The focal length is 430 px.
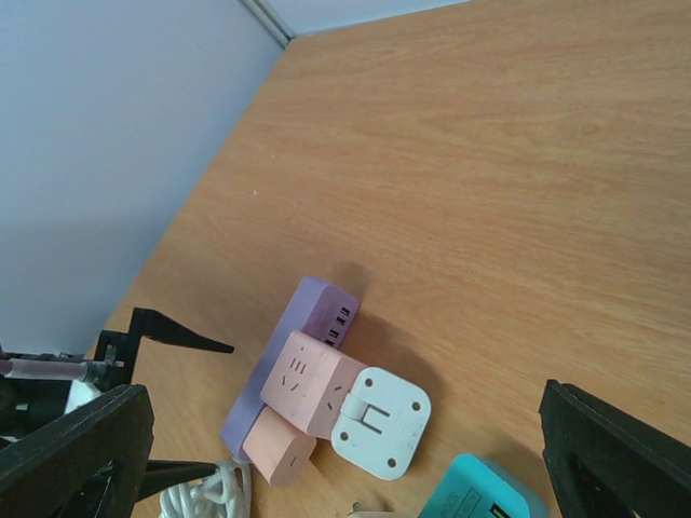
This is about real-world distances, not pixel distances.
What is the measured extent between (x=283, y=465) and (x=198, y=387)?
0.690 ft

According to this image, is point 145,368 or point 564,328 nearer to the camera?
point 564,328

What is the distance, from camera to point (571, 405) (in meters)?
0.08

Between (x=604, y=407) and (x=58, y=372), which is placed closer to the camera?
(x=604, y=407)

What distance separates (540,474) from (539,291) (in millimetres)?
114

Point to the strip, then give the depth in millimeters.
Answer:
(283, 332), 357 millimeters

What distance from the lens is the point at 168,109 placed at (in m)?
0.75

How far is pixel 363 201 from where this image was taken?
1.474 feet

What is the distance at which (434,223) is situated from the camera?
0.38 metres

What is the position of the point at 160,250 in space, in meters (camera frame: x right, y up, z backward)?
(-0.307, 0.009, -0.713)

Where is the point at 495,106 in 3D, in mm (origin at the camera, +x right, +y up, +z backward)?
(143, 140, -395)

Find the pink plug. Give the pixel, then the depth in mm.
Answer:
(275,447), 308 mm

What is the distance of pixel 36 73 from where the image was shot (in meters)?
0.63

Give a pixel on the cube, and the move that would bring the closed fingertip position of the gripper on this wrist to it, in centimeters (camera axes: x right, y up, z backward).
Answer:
[308, 382], offset (-2.5, -5.8, -21.4)

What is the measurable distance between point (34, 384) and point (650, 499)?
343 mm

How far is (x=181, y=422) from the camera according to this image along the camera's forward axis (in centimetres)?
46.5

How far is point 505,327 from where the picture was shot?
29.4cm

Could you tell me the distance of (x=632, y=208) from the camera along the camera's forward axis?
0.28 metres

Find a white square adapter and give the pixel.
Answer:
(378, 422)

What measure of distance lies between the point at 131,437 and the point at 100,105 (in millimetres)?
751

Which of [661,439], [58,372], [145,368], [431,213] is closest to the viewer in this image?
[661,439]
